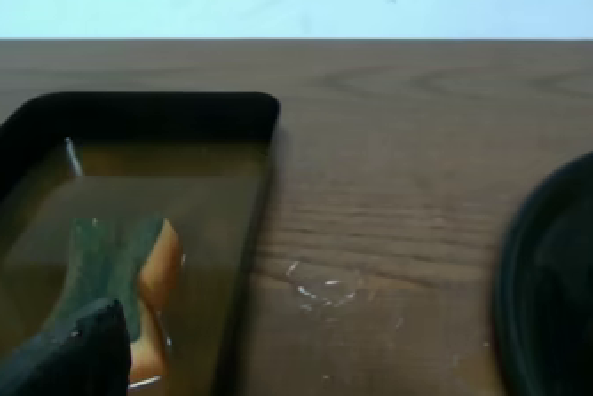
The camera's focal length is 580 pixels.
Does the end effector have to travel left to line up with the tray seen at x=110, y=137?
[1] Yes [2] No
[1] Yes

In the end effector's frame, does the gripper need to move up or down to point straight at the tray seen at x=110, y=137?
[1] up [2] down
[2] down

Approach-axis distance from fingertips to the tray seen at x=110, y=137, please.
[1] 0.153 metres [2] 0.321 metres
[2] 0.321 metres

